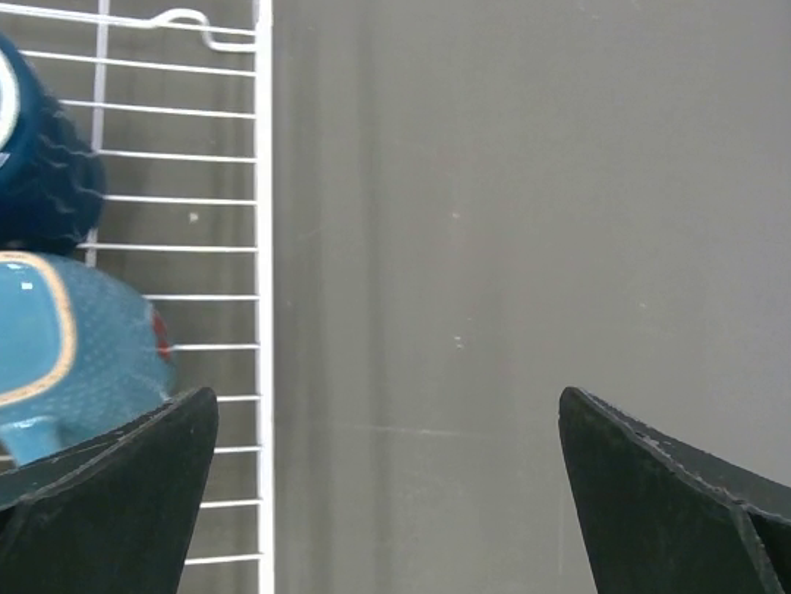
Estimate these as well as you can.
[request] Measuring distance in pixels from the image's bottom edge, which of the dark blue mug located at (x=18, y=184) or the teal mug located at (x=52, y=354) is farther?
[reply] The dark blue mug.
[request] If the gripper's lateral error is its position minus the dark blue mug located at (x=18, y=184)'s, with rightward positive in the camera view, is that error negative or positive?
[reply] Positive.
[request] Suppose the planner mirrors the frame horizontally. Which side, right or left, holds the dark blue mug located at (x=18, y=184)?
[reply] Right.
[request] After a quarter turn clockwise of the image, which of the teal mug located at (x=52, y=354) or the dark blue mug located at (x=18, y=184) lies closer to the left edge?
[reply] The teal mug.
